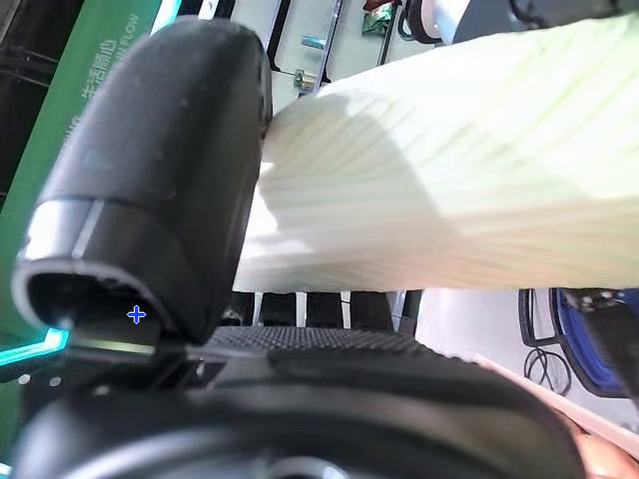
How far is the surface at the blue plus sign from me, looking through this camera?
Around 6 centimeters
